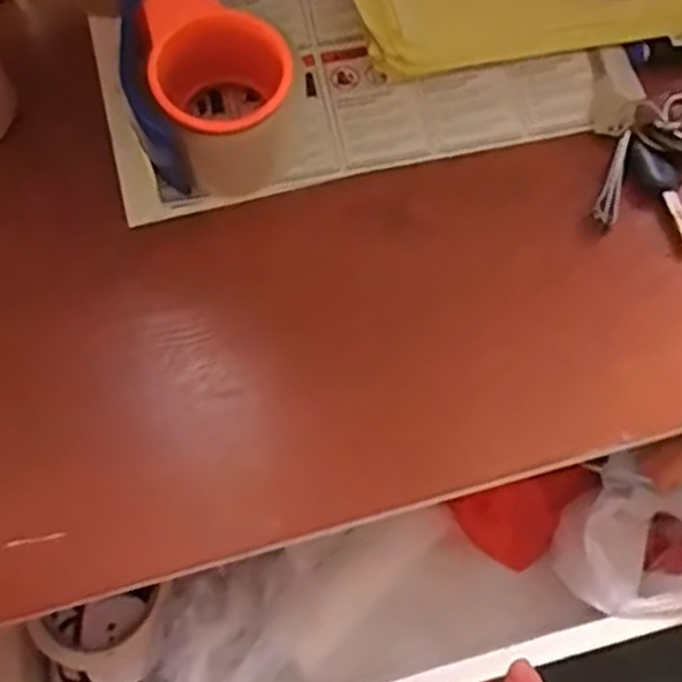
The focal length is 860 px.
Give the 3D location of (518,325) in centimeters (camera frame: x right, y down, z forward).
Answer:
(10.0, -0.9, 48.5)

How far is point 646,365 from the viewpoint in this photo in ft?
1.58

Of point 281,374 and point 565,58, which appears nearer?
point 281,374

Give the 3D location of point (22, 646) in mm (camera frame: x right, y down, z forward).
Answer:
(-193, 185, 537)

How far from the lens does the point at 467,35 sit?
0.52m

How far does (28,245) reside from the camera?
1.630 ft

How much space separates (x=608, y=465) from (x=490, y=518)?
84 mm

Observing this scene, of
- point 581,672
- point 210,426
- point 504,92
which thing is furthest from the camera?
point 581,672

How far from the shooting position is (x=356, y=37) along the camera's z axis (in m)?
0.52

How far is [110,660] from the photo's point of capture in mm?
546

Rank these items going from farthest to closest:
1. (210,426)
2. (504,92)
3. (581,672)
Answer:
(581,672), (504,92), (210,426)

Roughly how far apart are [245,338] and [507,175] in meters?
0.18

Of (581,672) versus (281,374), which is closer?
(281,374)

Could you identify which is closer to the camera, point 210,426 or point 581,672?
point 210,426

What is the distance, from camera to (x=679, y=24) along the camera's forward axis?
20.39 inches

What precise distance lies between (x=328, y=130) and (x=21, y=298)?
0.678ft

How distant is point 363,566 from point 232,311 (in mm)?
202

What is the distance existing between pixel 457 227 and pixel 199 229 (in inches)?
5.93

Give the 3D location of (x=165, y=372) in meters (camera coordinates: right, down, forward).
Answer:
(-0.097, 0.017, 0.476)

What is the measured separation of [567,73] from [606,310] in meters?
0.15

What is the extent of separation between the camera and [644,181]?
50.0cm

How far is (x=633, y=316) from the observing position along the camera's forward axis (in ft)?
1.61

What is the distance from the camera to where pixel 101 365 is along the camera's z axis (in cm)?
47.9
